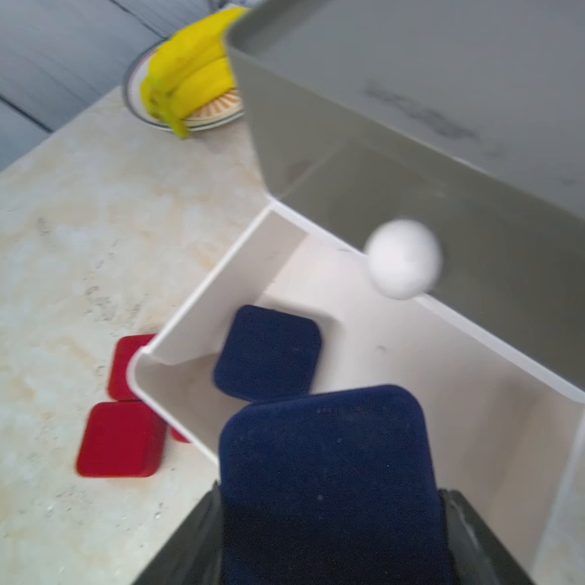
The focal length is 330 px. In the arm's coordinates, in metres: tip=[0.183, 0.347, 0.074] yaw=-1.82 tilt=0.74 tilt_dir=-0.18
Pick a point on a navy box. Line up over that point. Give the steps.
Navy box: pixel (327, 455)
Spot straight below the gripper: (335, 497)
Gap right in the image ≈ -0.002 m
Gap up in the image ≈ 0.012 m
Image right, in the arm's axes = (cos(yaw), sin(yaw)) = (cos(-1.82), sin(-1.82)) = (-0.247, -0.969)
Image up, in the arm's axes = (-sin(yaw), cos(yaw)) = (0.969, -0.247)
Move = gap right · image right + gap up · image up = -0.002 · (-0.247, -0.969) + 0.012 · (0.969, -0.247) = (0.012, -0.001) m
Goal = tip + move = (0.183, 0.347) + (0.012, -0.001) = (0.195, 0.346) m
Distance to move = √(0.012² + (-0.001)²) = 0.012 m
Lined up before moving (within 0.02 m)? 0.012 < 0.02, so yes
